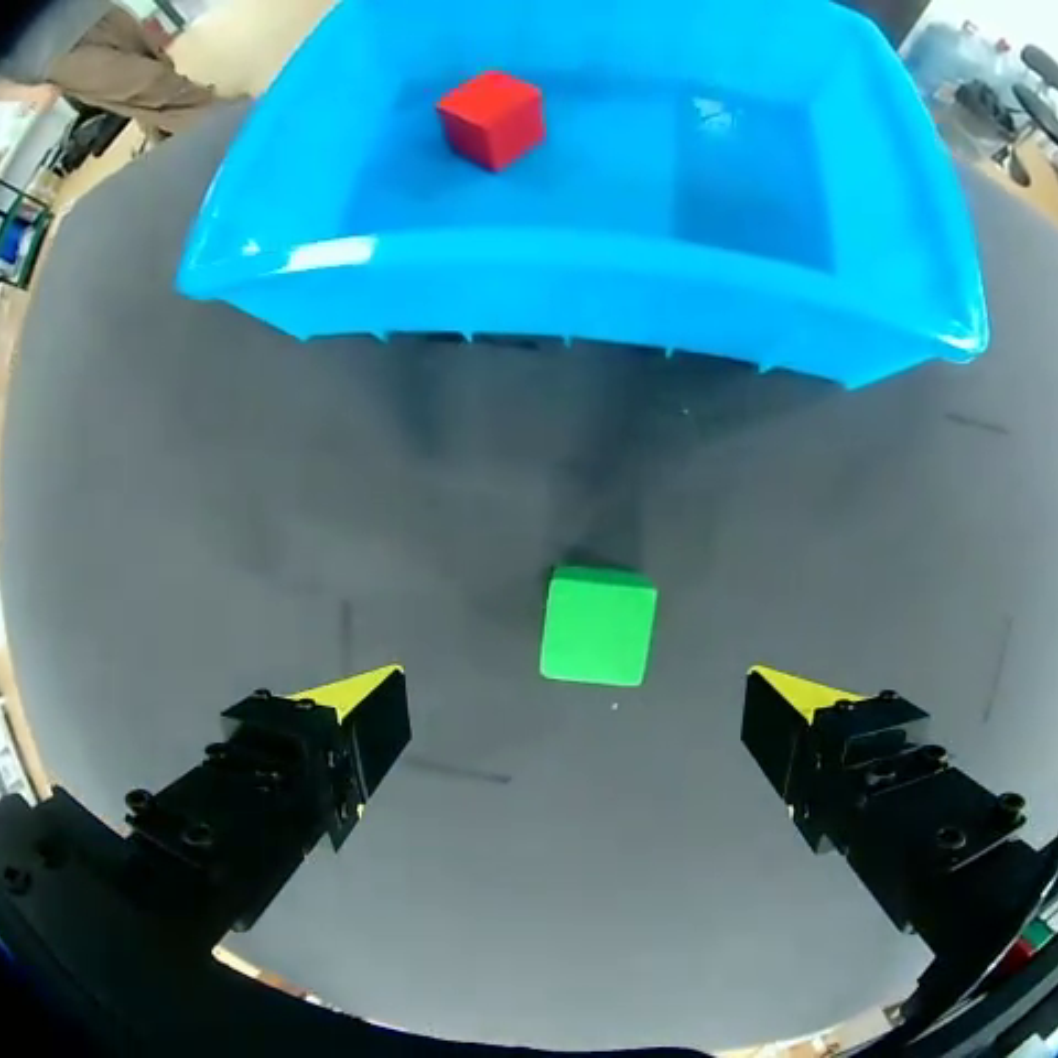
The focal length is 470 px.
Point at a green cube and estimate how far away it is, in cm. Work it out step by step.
Pixel: (598, 629)
Edges: (545, 620), (653, 632)
Span in pixels = sqrt((653 - 545)^2 + (632 - 620)^2) = 109 px
True span: about 3.0 cm
Depth = focal length * true span / span in pixels = 470 * 3.0 / 109 = 12.9 cm
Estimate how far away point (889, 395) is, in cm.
15.3
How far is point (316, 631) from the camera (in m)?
0.155
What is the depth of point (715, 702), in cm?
15.5
